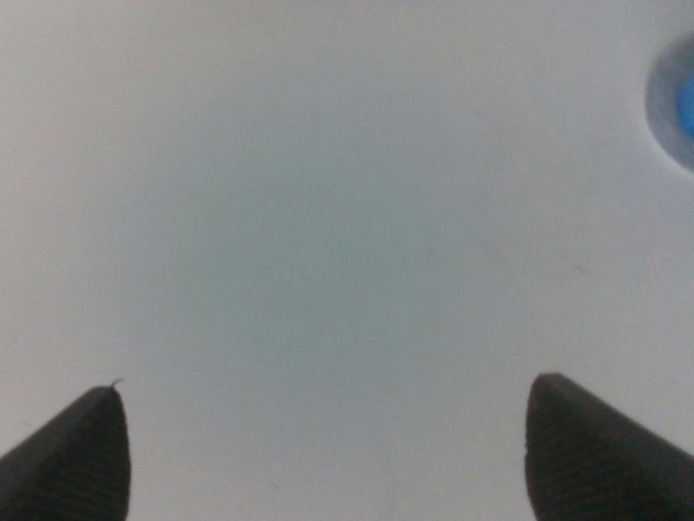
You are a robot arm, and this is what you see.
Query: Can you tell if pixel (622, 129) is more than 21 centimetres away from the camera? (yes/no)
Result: Yes.
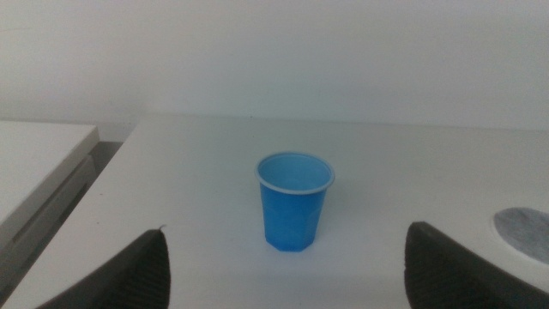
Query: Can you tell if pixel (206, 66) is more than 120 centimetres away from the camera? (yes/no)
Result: No.
